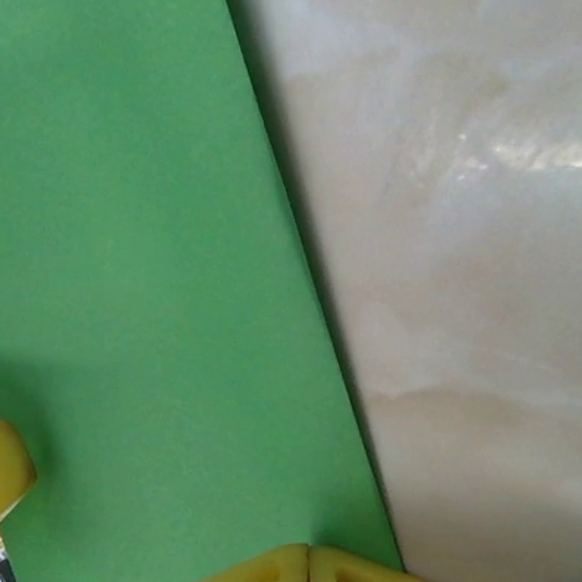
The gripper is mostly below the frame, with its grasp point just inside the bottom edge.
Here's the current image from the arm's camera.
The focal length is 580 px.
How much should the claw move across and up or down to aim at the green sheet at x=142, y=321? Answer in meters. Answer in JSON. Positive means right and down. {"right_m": -0.028, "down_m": -0.037}
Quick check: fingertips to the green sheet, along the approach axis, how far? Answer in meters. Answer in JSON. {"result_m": 0.018}
